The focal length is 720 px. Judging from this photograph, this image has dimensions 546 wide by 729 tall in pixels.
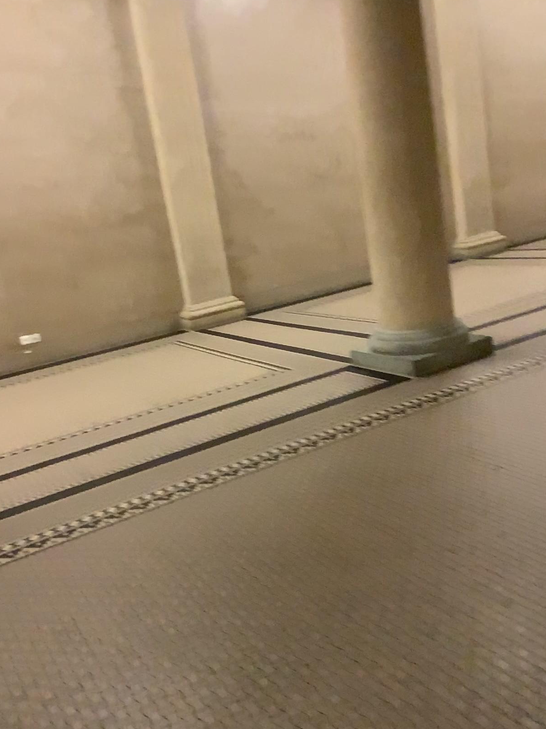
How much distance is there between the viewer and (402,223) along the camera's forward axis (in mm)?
4903

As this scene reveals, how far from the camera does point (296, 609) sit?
2464 millimetres

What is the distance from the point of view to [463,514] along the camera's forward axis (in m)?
2.92

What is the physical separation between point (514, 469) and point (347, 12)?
312 cm

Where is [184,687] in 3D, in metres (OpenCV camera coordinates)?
(-0.26, 0.95, 2.16)

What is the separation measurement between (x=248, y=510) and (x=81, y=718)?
129 cm

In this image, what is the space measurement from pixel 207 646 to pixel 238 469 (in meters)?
1.47

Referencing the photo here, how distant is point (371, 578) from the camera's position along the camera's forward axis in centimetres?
257

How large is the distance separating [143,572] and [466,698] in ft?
4.48

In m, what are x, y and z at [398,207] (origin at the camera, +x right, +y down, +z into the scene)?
(0.85, -1.06, 4.88)

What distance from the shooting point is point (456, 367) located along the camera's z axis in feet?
15.9

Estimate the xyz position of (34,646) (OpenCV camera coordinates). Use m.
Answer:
(-0.81, 0.96, 2.47)

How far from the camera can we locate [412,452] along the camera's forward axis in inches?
142

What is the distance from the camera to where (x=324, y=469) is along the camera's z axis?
3.58m

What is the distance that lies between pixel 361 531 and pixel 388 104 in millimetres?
2981

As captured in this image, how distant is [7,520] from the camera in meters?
3.54

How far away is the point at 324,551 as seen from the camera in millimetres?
2807

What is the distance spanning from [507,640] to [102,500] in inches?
83.7
